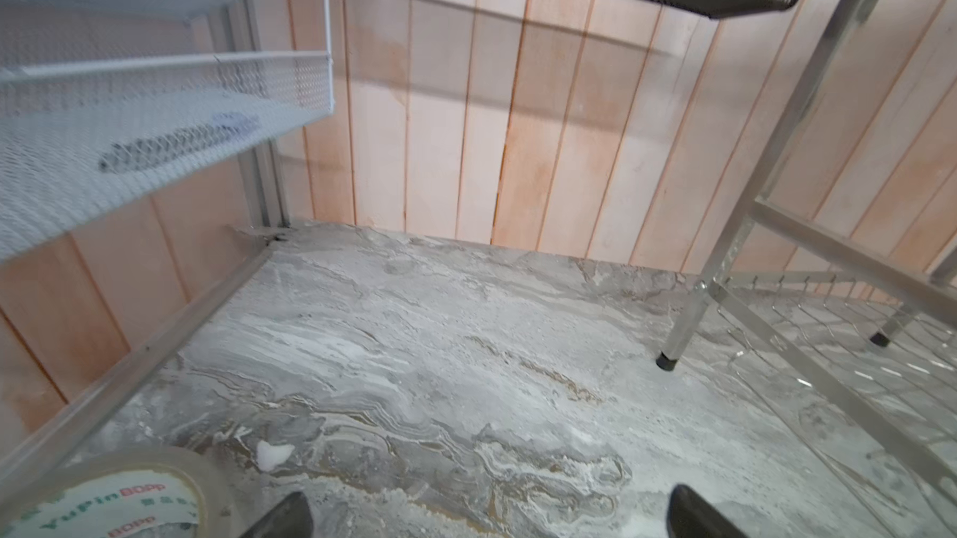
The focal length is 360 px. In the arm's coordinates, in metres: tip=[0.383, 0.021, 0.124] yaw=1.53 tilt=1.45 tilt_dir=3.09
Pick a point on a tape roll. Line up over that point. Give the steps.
Tape roll: pixel (134, 490)
Going straight down, the gripper lands: below the picture
Gap right in the picture: about -0.151 m
Gap up in the picture: about 0.043 m
Picture right, in the arm's axes = (cos(yaw), sin(yaw)) = (cos(1.53), sin(1.53)) = (0.041, 0.999)
Picture up, in the arm's axes = (-sin(yaw), cos(yaw)) = (-0.999, 0.041)
Move = gap right * picture right + gap up * picture up = -0.151 * (0.041, 0.999) + 0.043 * (-0.999, 0.041) = (-0.049, -0.149) m
Target = tip + move = (0.383, 0.021) + (-0.049, -0.149) = (0.334, -0.128) m
Distance to move = sqrt((-0.049)^2 + (-0.149)^2) = 0.157 m
Already lined up (within 0.02 m)? 0.157 >= 0.02, so no
